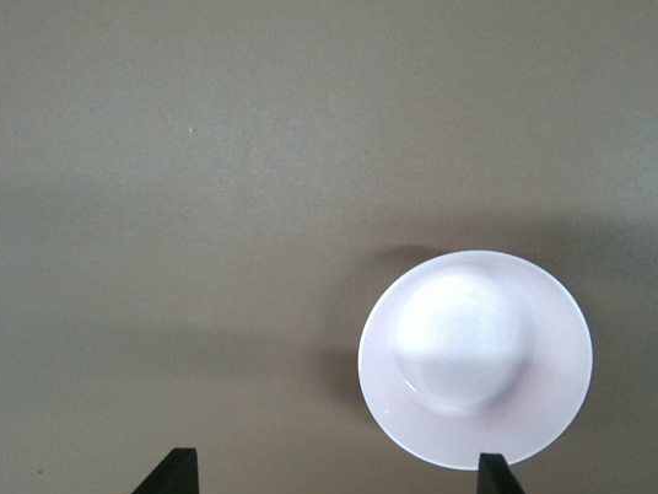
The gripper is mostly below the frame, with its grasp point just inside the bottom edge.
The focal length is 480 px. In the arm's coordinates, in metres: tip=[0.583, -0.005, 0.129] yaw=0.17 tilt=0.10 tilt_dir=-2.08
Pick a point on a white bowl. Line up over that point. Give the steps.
White bowl: at (478, 356)
Where the gripper would land: (360, 387)
Gap right in the image ≈ 0.069 m
Gap up in the image ≈ 0.005 m
Image right, in the arm's axes = (cos(yaw), sin(yaw)) = (cos(0.17), sin(0.17)) = (0.986, 0.169)
Image up, in the arm's axes = (-sin(yaw), cos(yaw)) = (-0.169, 0.986)
Move = gap right * image right + gap up * image up = 0.069 * (0.986, 0.169) + 0.005 * (-0.169, 0.986) = (0.067, 0.017) m
New position = tip + move = (0.583, -0.005) + (0.067, 0.017) = (0.650, 0.012) m
Distance to move = sqrt(0.067^2 + 0.017^2) = 0.069 m
Lined up before the move (within 0.02 m)? 0.069 >= 0.02, so no
